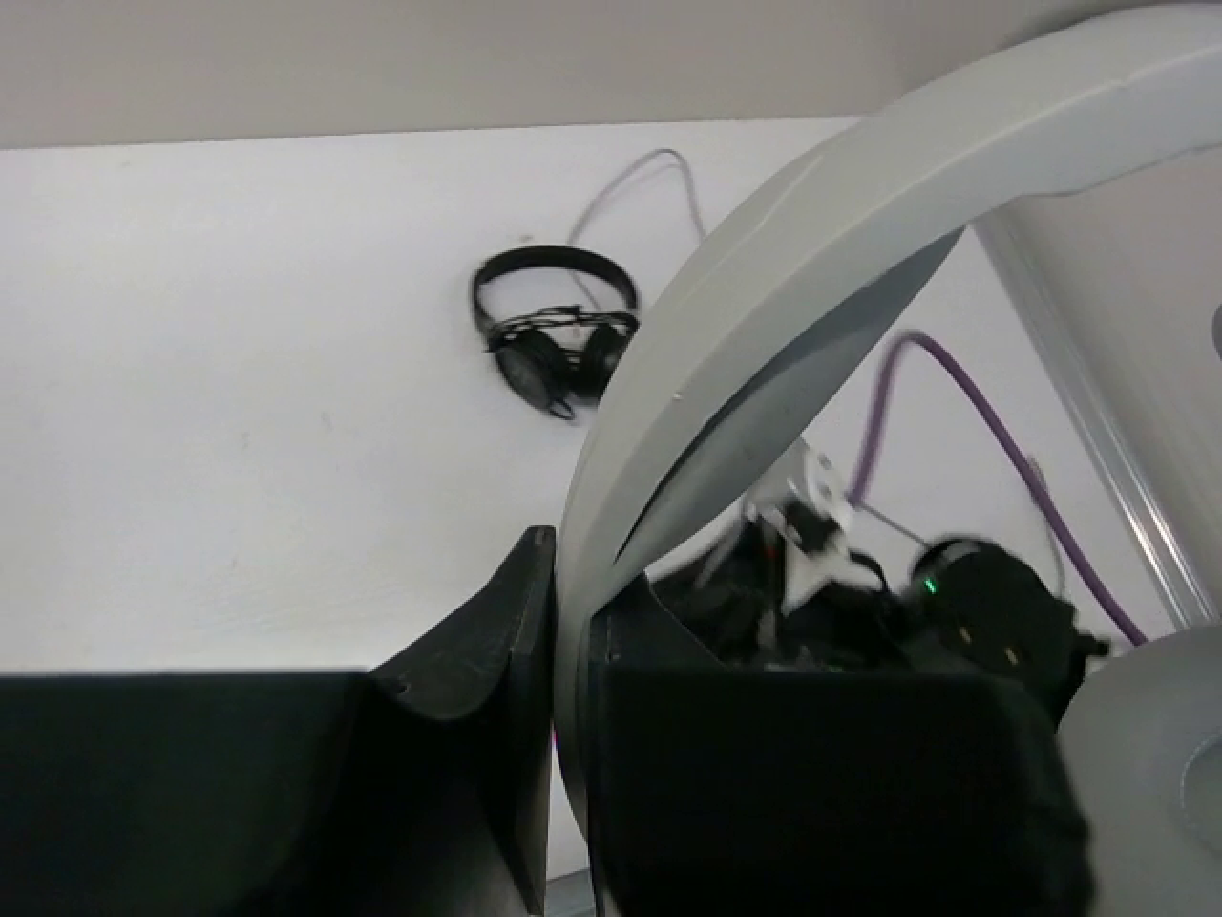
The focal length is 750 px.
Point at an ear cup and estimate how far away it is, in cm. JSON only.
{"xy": [531, 362], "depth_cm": 62.1}
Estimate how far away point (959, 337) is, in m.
0.793
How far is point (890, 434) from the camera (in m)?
0.728
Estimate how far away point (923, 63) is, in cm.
83.7
